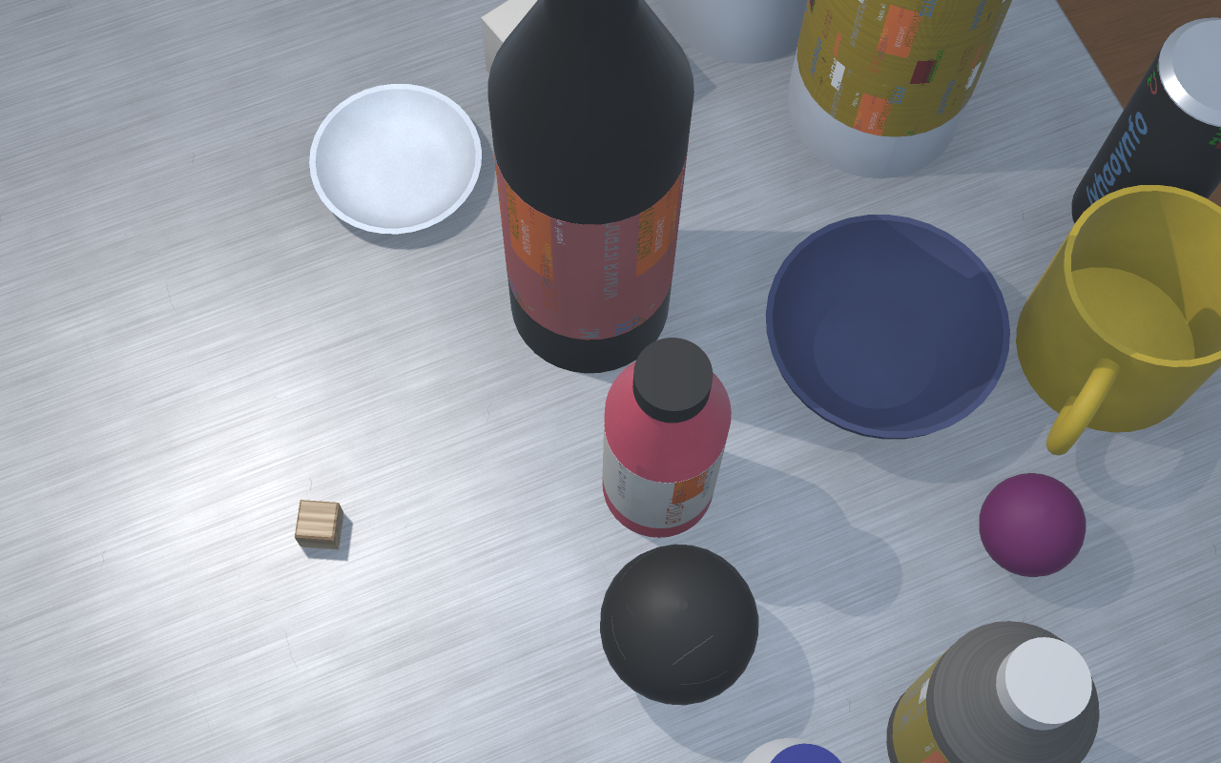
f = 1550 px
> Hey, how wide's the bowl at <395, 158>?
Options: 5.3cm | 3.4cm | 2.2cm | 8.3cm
8.3cm
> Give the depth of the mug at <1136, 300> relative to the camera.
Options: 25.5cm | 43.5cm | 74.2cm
74.2cm
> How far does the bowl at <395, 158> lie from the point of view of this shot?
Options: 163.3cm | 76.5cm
76.5cm
